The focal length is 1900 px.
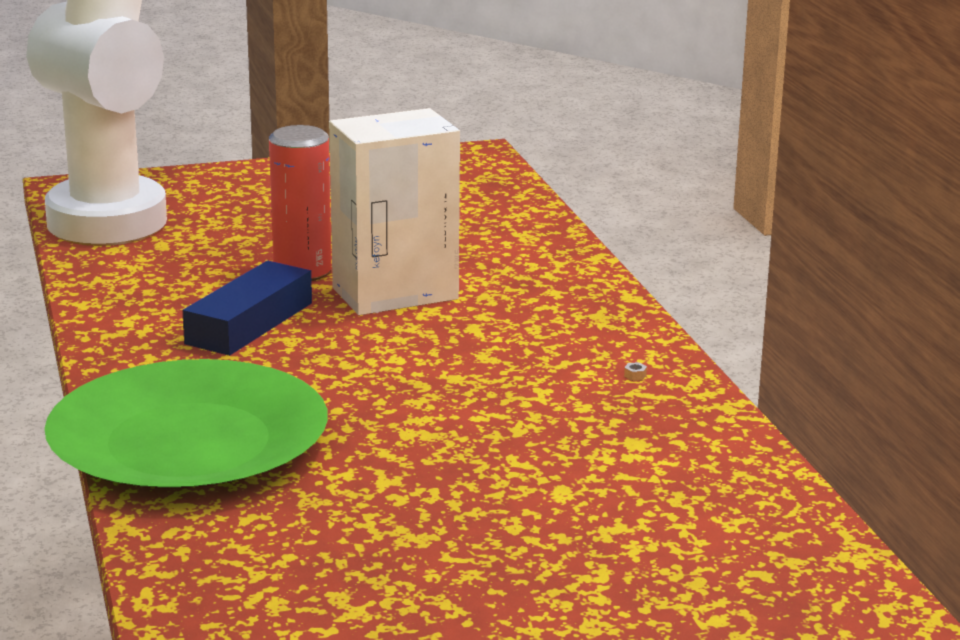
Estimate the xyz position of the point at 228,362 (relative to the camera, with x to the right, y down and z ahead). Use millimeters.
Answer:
(-201, 34, 1512)

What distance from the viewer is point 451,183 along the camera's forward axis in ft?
5.37

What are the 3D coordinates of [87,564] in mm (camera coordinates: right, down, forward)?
(-518, 323, 2502)

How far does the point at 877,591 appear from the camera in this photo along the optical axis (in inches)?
49.20

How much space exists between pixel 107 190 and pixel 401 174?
0.34 meters

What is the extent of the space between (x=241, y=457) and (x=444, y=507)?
0.539 feet

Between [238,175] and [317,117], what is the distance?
3.651 ft

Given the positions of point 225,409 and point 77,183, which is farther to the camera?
point 77,183

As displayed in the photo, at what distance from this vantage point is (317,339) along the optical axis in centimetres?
160.4

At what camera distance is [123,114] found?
1775 mm

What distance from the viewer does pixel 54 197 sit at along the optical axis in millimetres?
1810

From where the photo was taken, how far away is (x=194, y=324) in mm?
1578

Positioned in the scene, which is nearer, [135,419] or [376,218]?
[135,419]

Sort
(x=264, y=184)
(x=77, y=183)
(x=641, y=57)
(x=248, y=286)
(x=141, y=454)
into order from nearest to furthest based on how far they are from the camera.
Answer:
(x=141, y=454), (x=248, y=286), (x=77, y=183), (x=264, y=184), (x=641, y=57)

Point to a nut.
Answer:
[635, 371]

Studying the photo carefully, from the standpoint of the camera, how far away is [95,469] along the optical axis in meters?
1.35

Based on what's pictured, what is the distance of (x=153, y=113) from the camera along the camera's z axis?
168.01 inches

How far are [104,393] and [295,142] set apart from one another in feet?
1.03

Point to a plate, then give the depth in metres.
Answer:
(186, 422), 1.452 metres
